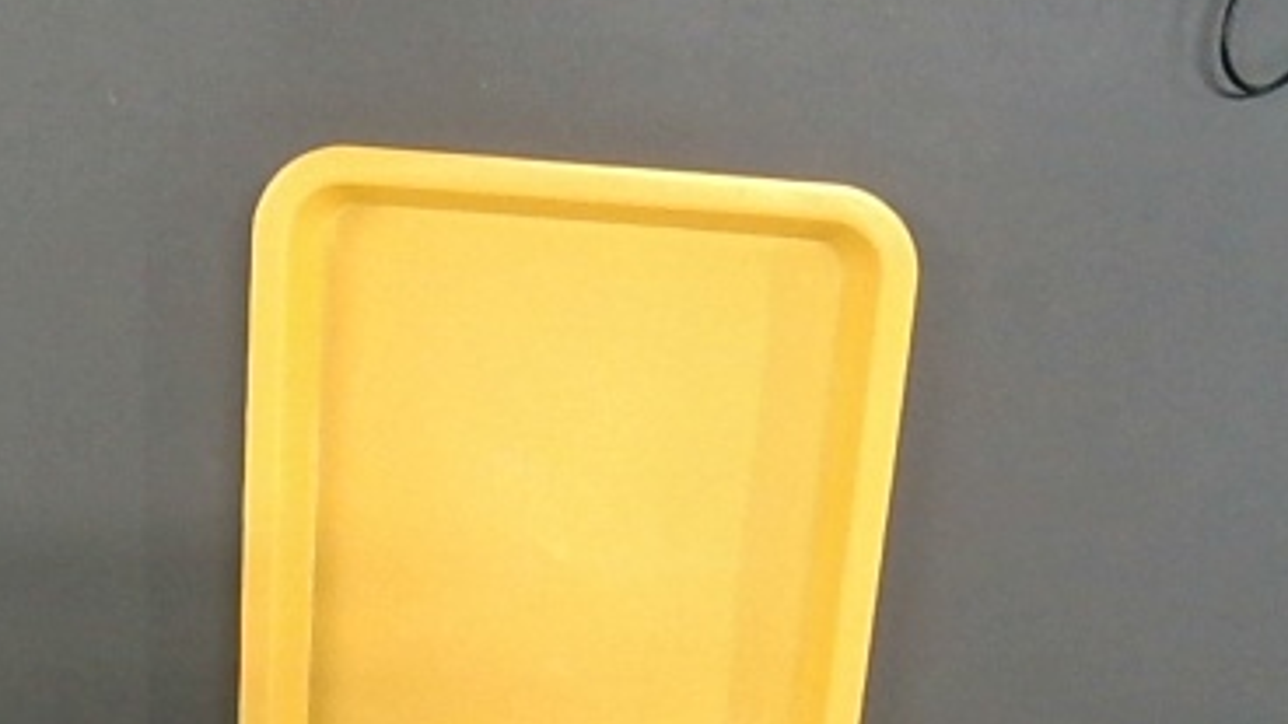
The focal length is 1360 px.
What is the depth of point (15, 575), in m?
0.60
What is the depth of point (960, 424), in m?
0.58
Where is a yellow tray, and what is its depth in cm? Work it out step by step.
Pixel: (575, 414)
Edges: (245, 522), (877, 570)
Span in the image = √((877 - 245)² + (570 - 522)²) = 634 px
Real span ≈ 26.3 cm
Depth = focal length · real span / span in the image = 1360 · 26.3 / 634 = 56.4 cm
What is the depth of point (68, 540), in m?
0.59
